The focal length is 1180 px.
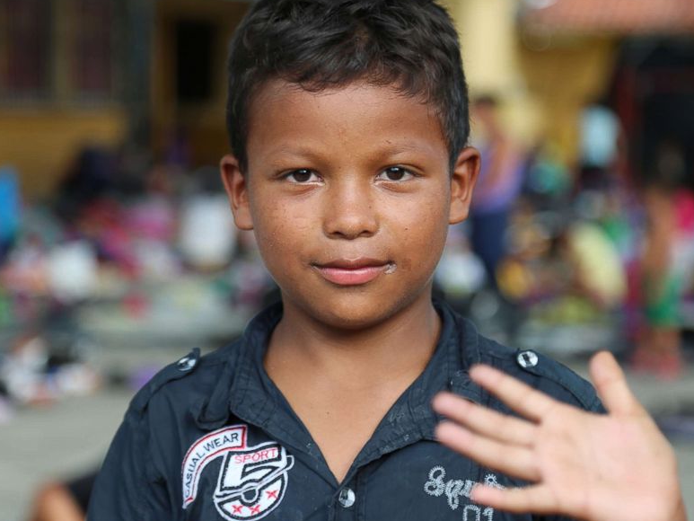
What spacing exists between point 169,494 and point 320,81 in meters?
0.59

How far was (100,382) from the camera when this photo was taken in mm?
6858

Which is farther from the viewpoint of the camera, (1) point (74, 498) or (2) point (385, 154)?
(1) point (74, 498)

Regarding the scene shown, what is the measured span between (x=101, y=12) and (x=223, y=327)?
9382 millimetres

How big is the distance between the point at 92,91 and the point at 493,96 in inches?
382

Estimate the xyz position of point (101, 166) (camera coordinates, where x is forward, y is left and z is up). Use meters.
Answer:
(14.05, 2.92, 1.12)

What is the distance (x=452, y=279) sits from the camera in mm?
9144

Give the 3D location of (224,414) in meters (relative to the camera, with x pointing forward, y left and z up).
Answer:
(1.62, 0.17, -0.21)

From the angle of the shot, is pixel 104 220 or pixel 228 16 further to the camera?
pixel 228 16

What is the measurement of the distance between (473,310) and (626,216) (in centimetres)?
386

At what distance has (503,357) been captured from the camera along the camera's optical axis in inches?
65.6

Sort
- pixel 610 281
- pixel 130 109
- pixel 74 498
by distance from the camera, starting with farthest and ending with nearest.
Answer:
pixel 130 109, pixel 610 281, pixel 74 498

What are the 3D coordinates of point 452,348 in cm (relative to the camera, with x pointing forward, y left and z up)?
(168, -15, -13)

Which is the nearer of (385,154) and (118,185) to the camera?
(385,154)

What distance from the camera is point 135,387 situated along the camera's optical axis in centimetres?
677

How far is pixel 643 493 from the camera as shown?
1287 millimetres

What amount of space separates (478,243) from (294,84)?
648cm

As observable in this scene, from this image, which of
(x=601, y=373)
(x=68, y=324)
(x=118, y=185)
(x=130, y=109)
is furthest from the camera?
(x=130, y=109)

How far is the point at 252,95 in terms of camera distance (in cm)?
164

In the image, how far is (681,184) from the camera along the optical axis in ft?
33.4

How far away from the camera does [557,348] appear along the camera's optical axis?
7651mm

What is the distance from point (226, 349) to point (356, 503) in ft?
1.12

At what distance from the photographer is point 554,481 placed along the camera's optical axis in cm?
126
